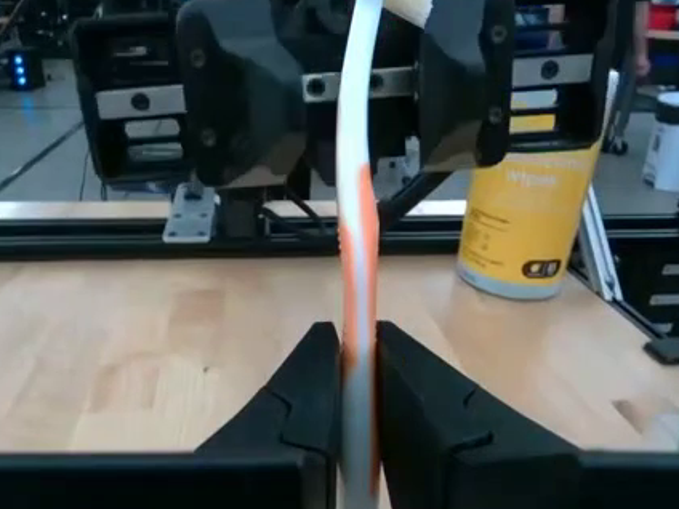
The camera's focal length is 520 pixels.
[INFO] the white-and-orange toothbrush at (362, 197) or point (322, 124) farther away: point (322, 124)
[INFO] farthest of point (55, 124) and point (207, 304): point (55, 124)
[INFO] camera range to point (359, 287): 3.7 inches
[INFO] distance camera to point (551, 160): 18.2 inches
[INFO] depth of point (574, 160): 18.3 inches
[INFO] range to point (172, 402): 13.9 inches
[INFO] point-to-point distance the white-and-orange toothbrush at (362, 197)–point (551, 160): 16.3 inches
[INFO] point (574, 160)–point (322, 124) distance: 13.7 inches
